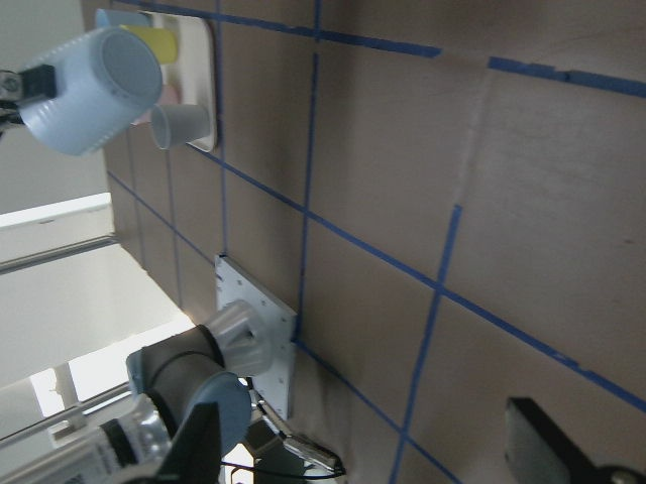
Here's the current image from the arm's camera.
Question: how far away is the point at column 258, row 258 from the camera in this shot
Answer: About 0.829 metres

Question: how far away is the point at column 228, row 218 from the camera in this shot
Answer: About 0.875 metres

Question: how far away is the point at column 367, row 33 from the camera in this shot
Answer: About 0.499 metres

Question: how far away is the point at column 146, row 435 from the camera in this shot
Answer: About 0.604 metres

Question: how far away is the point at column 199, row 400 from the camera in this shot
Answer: About 0.621 metres

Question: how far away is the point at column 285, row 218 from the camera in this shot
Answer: About 0.728 metres

